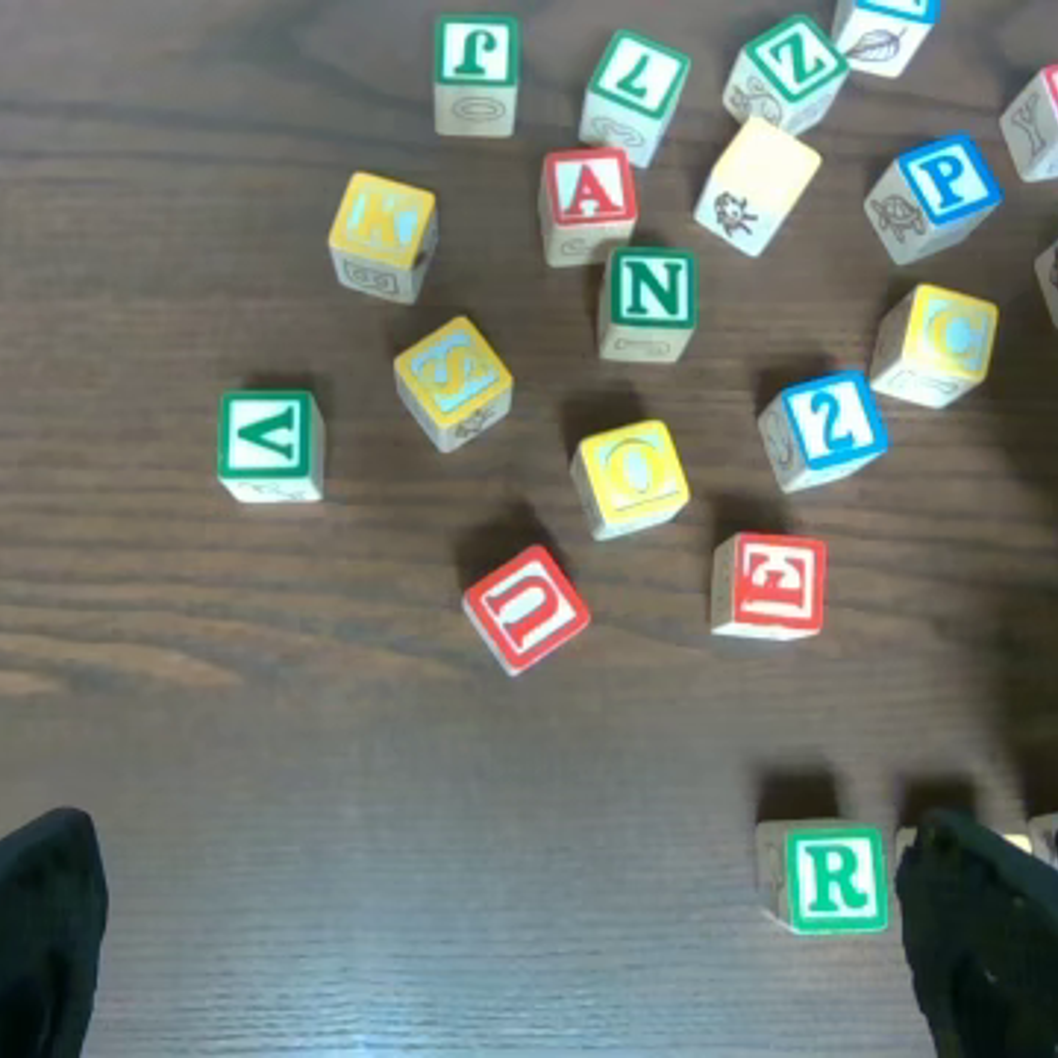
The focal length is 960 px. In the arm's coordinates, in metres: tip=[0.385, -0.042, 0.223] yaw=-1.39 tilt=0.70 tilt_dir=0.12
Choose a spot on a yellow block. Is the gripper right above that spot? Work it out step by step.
Yellow block: pixel (386, 210)
Where the gripper would land: (457, 796)
Gap right in the picture ≈ -0.028 m
Gap up in the picture ≈ 0.195 m
Picture right, in the arm's axes = (cos(yaw), sin(yaw)) = (cos(-1.39), sin(-1.39)) = (0.180, -0.984)
Picture up, in the arm's axes = (-sin(yaw), cos(yaw)) = (0.984, 0.180)
Move = gap right · picture right + gap up · picture up = -0.028 · (0.180, -0.984) + 0.195 · (0.984, 0.180) = (0.187, 0.063) m
Goal = tip + move = (0.385, -0.042) + (0.187, 0.063) = (0.572, 0.021) m
Distance to move = √(0.187² + 0.063²) = 0.197 m
Lined up (within 0.02 m)? 0.197 ≥ 0.02, so no
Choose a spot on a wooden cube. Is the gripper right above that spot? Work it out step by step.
Wooden cube: pixel (451, 371)
Where the gripper would land: (457, 796)
Gap right in the picture ≈ -0.004 m
Gap up in the picture ≈ 0.137 m
Picture right, in the arm's axes = (cos(yaw), sin(yaw)) = (cos(-1.39), sin(-1.39)) = (0.180, -0.984)
Picture up, in the arm's axes = (-sin(yaw), cos(yaw)) = (0.984, 0.180)
Move = gap right · picture right + gap up · picture up = -0.004 · (0.180, -0.984) + 0.137 · (0.984, 0.180) = (0.134, 0.029) m
Goal = tip + move = (0.385, -0.042) + (0.134, 0.029) = (0.519, -0.013) m
Distance to move = √(0.134² + 0.029²) = 0.137 m
Lined up (within 0.02 m)? 0.137 ≥ 0.02, so no
